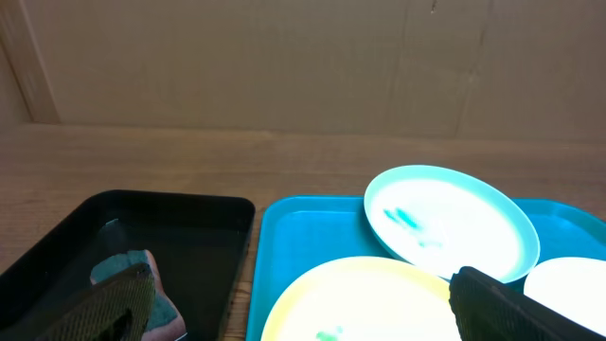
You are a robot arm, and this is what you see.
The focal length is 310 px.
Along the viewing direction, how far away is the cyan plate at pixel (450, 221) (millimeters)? 375mm
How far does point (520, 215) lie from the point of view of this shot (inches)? 13.8in
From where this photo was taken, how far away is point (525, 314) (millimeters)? 66mm
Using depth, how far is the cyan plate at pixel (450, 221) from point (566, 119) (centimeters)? 45.6cm
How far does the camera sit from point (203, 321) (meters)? 0.259m
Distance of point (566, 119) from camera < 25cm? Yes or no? no
